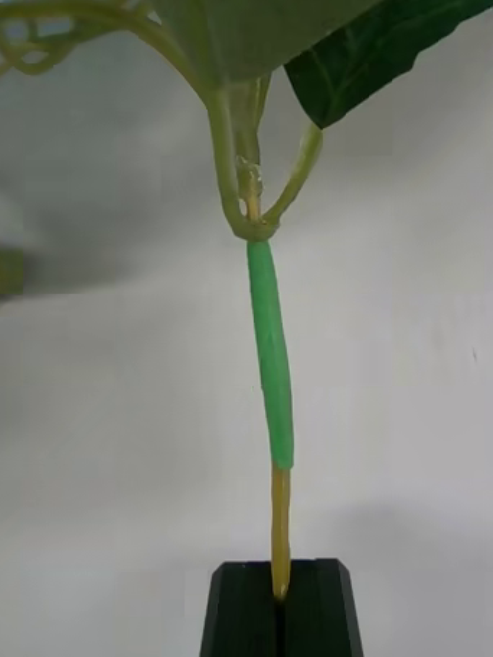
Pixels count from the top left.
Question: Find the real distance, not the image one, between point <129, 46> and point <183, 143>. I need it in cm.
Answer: Roughly 2.1 cm.

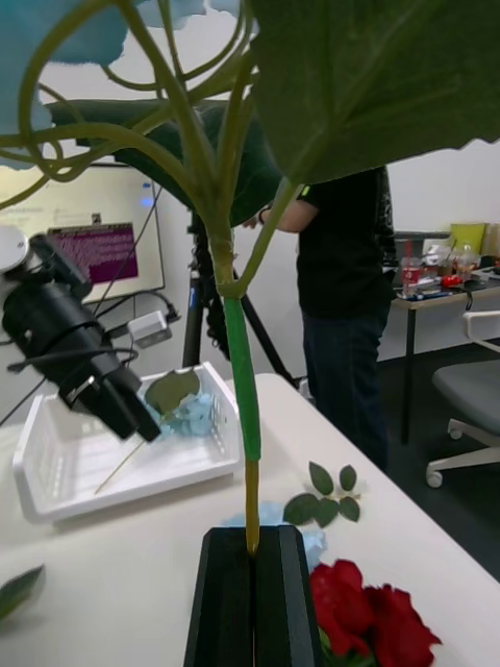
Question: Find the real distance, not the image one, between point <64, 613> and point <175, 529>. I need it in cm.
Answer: Roughly 17.2 cm.

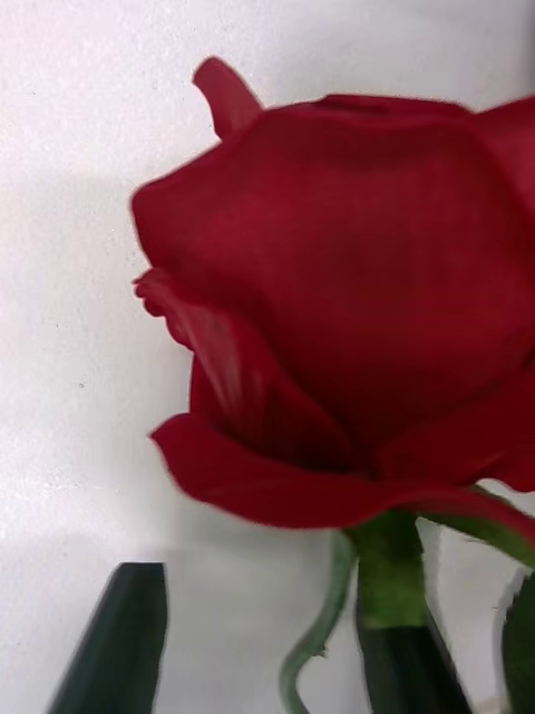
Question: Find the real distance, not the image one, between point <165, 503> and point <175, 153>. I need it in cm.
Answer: Roughly 8.7 cm.

